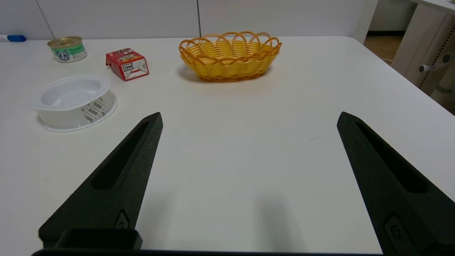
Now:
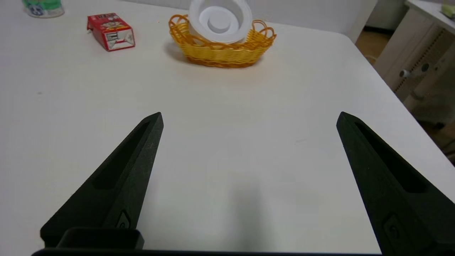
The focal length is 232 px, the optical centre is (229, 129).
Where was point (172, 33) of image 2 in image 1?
[183, 57]
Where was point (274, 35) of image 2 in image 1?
[279, 43]
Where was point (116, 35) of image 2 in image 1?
[131, 65]
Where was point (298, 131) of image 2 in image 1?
[316, 131]
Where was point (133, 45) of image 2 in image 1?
[147, 73]
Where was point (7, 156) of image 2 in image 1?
[40, 183]
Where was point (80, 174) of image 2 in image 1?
hidden
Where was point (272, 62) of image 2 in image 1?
[282, 70]
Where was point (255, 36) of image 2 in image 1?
[261, 48]
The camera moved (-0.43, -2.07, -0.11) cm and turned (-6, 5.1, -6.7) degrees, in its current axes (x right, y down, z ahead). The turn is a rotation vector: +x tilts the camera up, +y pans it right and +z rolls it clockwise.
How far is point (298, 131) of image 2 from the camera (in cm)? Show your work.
In image 1: (316, 131)
Lens distortion: small
With the camera's turn undone = (316, 131) rotated by (6, -5.1, 6.7) degrees = (294, 116)
Parallax in y = 116 − 131 = -15 px
Pixels from centre = 116 − 129 = -13 px
Depth = (focal length × move down − pixels from centre × move ahead) / parallax = (232 × (-2.07) − (-13) × (-0.11)) / (-15) = (-480.24 − 1.43) / (-15) = -481.67 / (-15) = 32.1 cm
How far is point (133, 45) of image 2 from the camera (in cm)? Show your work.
In image 1: (147, 73)
Lens distortion: small
With the camera's turn undone = (147, 73) rotated by (6, -5.1, 6.7) degrees = (129, 33)
Parallax in y = 33 − 45 = -12 px
Pixels from centre = 33 − 129 = -96 px
Depth = (focal length × move down − pixels from centre × move ahead) / parallax = (232 × (-2.07) − (-96) × (-0.11)) / (-12) = (-480.24 − 10.56) / (-12) = -490.8 / (-12) = 40.9 cm
